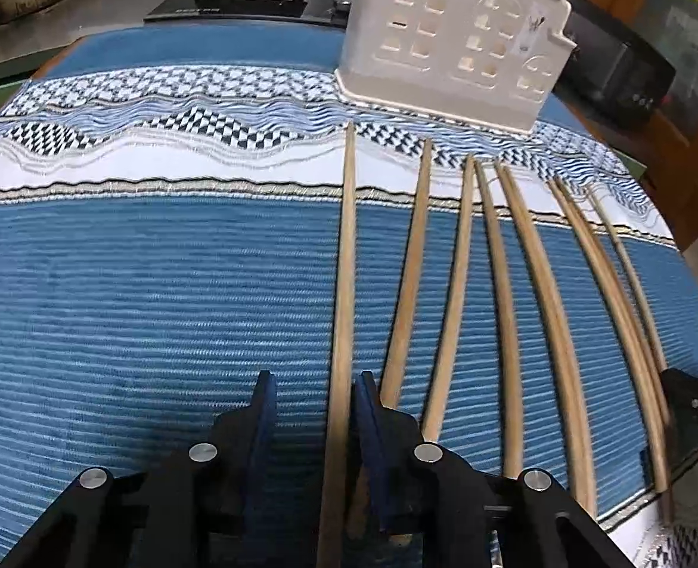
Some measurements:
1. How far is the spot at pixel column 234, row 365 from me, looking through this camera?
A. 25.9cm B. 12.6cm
B
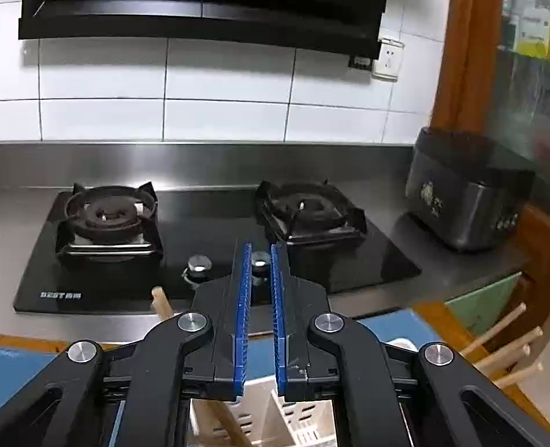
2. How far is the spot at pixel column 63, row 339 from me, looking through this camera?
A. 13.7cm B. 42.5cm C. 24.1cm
B
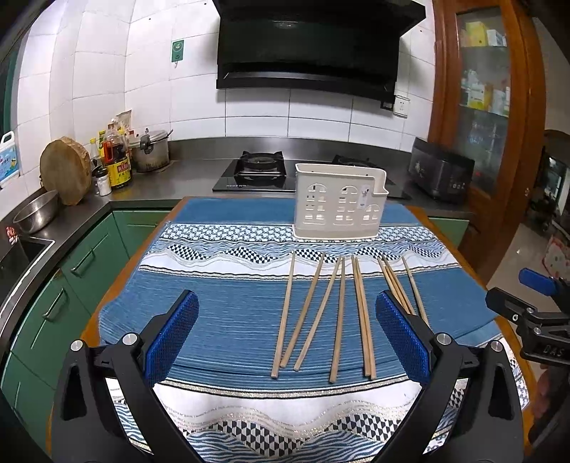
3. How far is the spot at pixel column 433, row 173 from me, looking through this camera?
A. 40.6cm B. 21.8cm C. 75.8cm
C
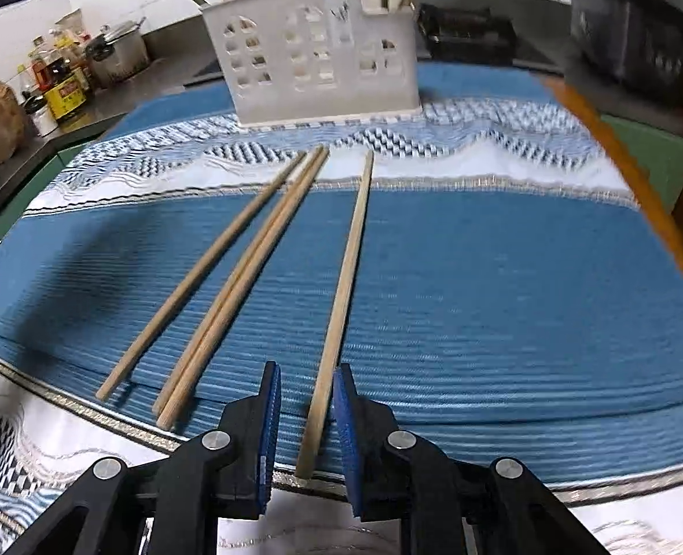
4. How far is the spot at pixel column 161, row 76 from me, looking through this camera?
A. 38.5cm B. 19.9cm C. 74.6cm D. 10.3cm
C
